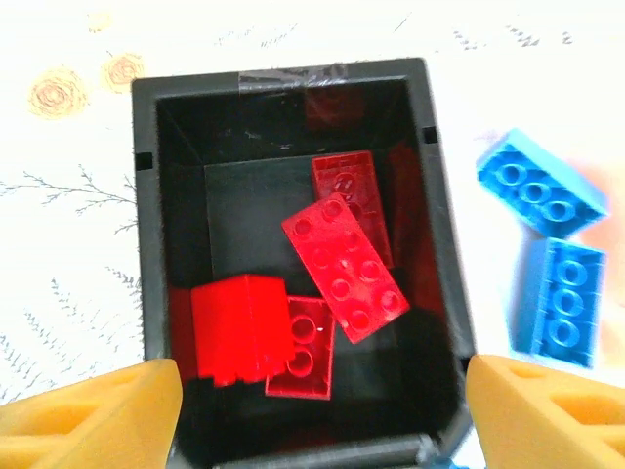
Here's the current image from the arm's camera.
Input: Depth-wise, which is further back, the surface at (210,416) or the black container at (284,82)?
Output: The surface at (210,416).
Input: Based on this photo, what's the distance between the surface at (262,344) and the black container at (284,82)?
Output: 10.8 centimetres.
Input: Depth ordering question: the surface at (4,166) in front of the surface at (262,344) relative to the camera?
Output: No.
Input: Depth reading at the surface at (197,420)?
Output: 15.4 centimetres.
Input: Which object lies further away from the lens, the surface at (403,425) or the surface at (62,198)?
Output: The surface at (62,198).
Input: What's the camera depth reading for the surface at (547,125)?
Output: 24.0 centimetres.
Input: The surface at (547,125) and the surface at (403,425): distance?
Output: 20.1 centimetres.
